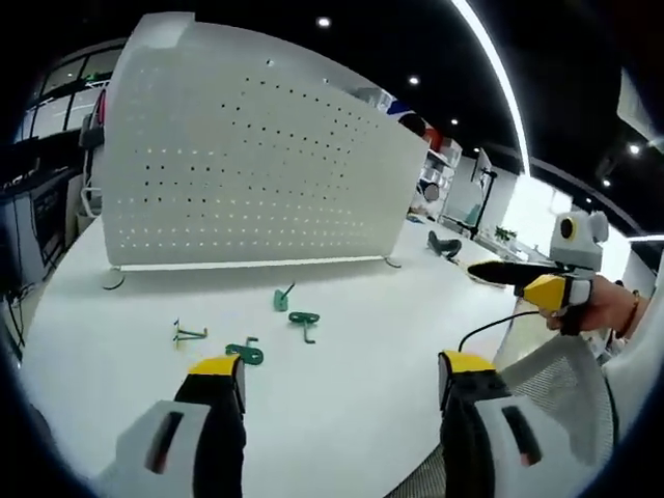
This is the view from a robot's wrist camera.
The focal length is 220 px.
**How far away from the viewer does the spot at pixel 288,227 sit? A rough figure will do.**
0.42 m

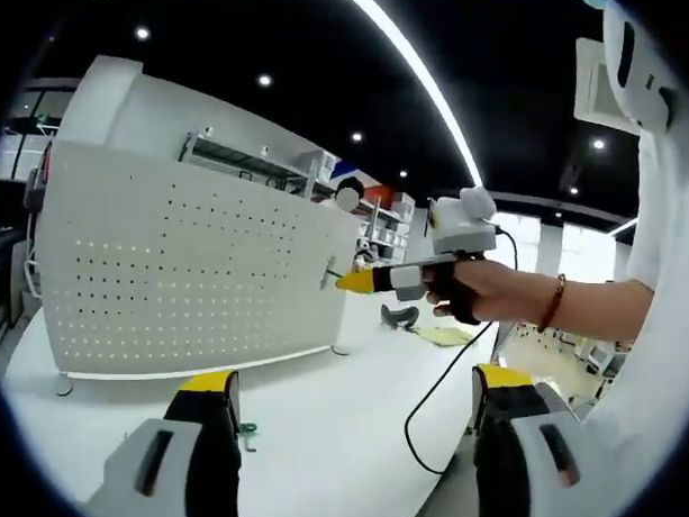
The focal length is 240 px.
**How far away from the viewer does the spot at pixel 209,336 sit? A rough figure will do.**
0.37 m

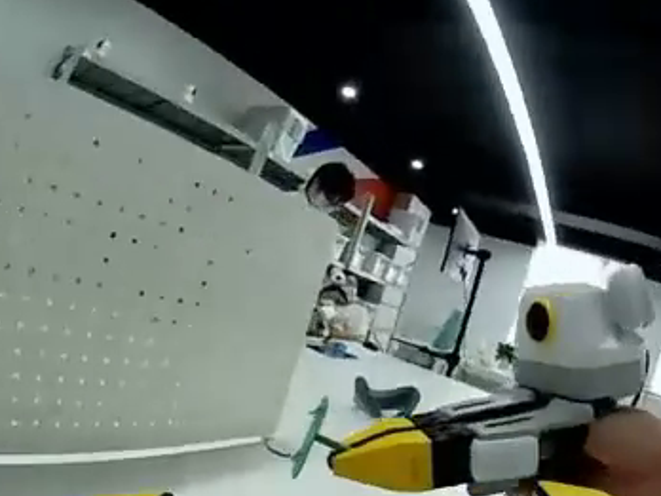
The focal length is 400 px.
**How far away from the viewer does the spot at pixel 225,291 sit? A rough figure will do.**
0.48 m

